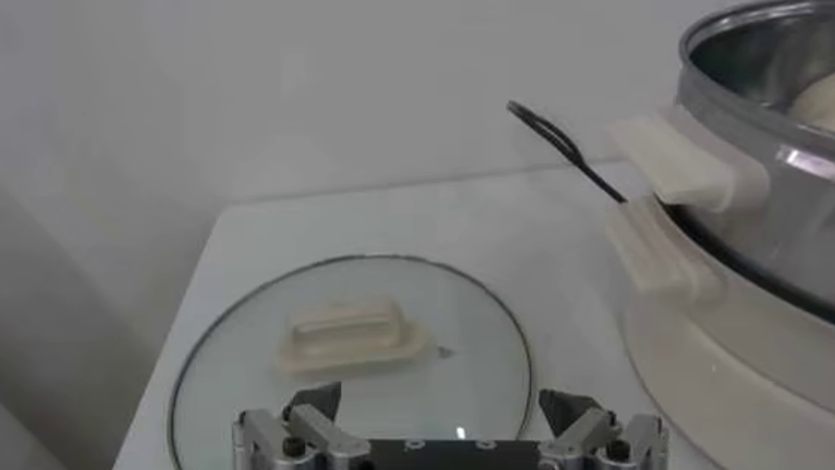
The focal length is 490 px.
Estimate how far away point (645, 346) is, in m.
0.355
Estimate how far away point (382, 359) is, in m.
0.367
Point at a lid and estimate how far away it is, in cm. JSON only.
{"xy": [385, 324], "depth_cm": 36.5}
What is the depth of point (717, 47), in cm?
31.9
